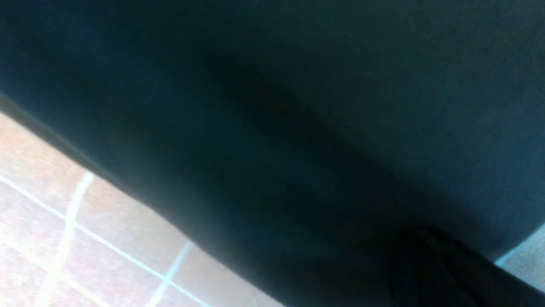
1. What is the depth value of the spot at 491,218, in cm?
Roughly 12.4 centimeters.
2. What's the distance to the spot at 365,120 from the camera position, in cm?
Roughly 12.0 centimeters.
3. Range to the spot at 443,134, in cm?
Roughly 11.7 centimeters.
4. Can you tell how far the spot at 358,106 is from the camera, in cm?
Roughly 11.9 centimeters.
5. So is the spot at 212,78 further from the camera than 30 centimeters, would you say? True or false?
False.
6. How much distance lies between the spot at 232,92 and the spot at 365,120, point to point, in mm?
Roughly 44 millimeters.
